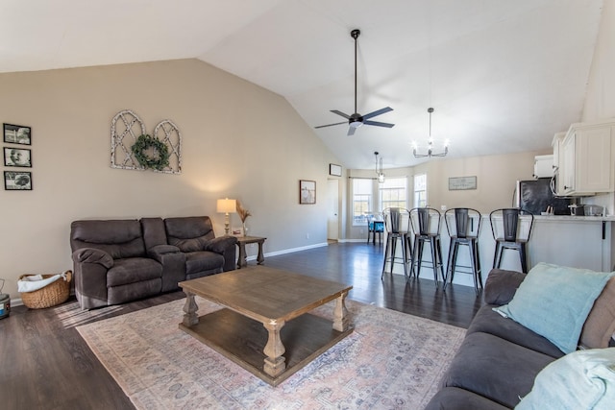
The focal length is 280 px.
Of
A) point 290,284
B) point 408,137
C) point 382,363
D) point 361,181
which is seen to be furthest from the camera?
point 361,181

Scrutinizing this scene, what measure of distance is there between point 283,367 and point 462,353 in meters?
1.18

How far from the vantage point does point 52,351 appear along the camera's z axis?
2.35 meters

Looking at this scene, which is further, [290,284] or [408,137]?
[408,137]

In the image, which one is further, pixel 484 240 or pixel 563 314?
pixel 484 240

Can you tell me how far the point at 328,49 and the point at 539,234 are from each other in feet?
13.8

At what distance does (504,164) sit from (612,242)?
13.4 feet

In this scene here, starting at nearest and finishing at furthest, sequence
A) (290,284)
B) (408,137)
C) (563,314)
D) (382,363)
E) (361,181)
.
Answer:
(563,314) → (382,363) → (290,284) → (408,137) → (361,181)

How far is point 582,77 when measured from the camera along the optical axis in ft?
14.8

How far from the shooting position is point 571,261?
358 centimetres

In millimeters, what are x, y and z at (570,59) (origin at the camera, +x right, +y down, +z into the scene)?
(4005, -2226, 4305)

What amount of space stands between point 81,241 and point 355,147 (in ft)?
21.3

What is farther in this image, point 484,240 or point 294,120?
point 294,120

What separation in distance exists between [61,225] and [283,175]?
170 inches

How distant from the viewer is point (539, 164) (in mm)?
5520

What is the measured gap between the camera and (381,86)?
5.64 m

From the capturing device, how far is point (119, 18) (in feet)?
9.86

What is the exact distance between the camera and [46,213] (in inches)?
143

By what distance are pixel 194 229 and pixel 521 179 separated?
282 inches

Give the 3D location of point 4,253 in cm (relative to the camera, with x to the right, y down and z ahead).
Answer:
(-362, 57, 337)

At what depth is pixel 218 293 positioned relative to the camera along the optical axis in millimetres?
2453

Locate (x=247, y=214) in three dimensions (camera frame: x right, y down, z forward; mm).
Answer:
(-1256, 201, 5906)

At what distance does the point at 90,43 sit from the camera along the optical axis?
3.30m
